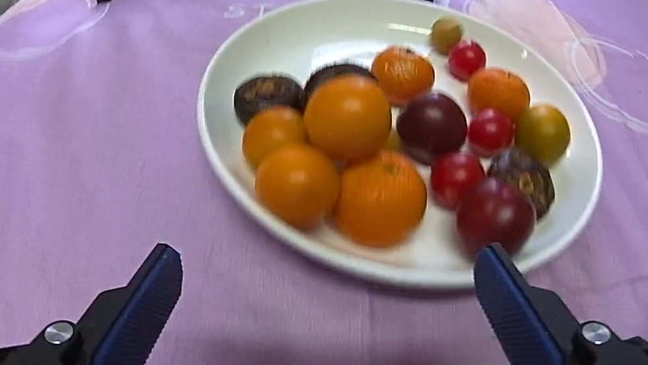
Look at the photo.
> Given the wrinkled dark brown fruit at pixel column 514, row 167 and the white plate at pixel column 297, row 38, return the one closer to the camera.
wrinkled dark brown fruit
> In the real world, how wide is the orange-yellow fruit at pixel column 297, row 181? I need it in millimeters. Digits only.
36
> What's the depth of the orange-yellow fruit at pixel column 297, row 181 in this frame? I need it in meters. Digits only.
0.164
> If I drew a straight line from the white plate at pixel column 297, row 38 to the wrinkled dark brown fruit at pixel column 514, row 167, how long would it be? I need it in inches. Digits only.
7.2
